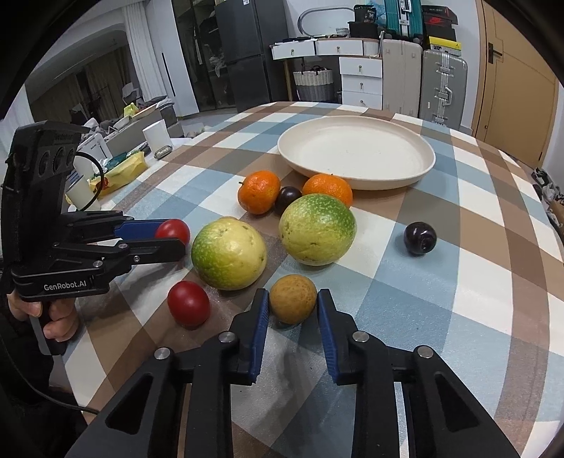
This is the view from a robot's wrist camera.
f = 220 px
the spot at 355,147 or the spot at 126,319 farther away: spot at 355,147
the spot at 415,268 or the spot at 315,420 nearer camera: spot at 315,420
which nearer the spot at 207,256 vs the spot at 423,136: spot at 207,256
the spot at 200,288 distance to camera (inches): 5
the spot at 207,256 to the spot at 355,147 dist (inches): 9
